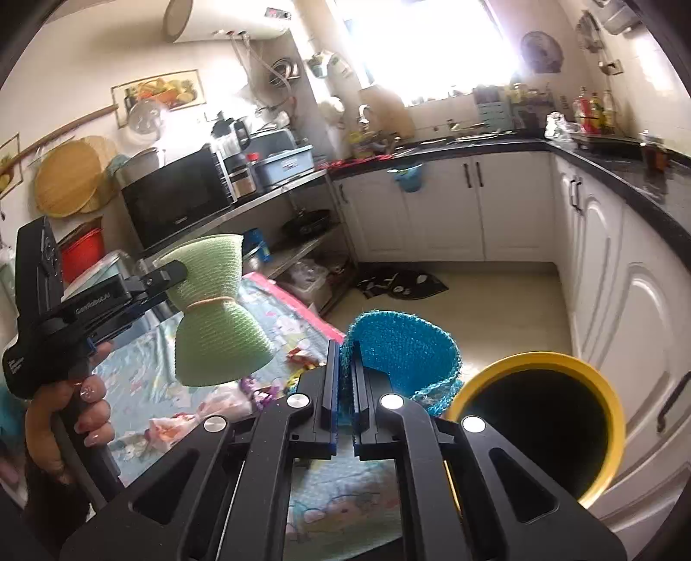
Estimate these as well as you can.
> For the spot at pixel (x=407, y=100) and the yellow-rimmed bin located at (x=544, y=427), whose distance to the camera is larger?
the spot at pixel (x=407, y=100)
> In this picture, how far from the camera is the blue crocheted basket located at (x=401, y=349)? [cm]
13.1cm
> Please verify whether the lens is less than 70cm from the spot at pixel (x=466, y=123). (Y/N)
N
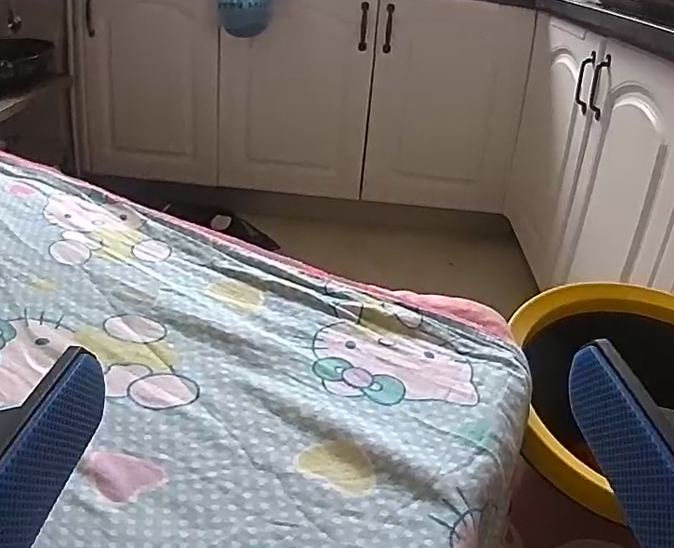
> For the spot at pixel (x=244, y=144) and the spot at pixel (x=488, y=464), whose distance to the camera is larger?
the spot at pixel (x=244, y=144)
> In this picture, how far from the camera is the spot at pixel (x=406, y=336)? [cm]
34.5cm
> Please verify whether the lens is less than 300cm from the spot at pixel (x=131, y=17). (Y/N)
Y
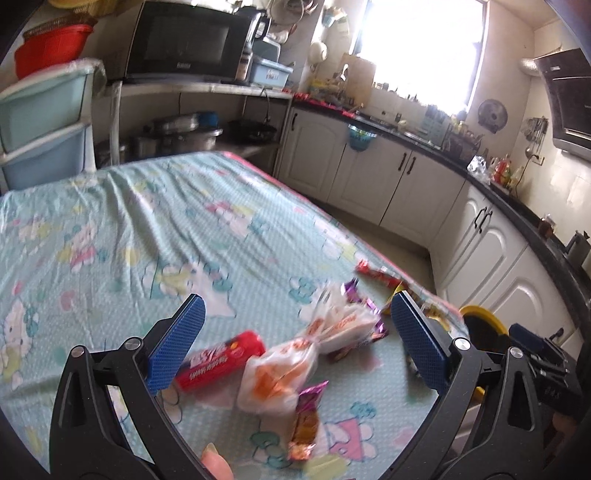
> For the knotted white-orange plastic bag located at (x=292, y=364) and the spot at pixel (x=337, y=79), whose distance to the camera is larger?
the spot at pixel (x=337, y=79)
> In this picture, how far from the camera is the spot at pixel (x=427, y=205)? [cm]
132.7cm
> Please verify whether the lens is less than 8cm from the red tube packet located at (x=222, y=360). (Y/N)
N
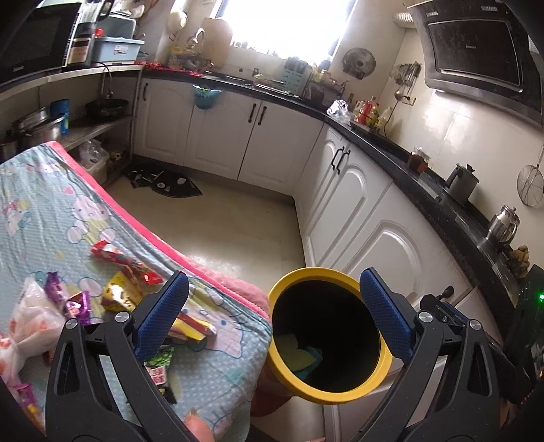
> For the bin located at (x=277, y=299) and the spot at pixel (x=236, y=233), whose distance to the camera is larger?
the spot at pixel (x=236, y=233)
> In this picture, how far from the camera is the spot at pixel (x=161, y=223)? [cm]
103.4cm
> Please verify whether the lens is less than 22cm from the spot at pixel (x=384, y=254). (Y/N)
N
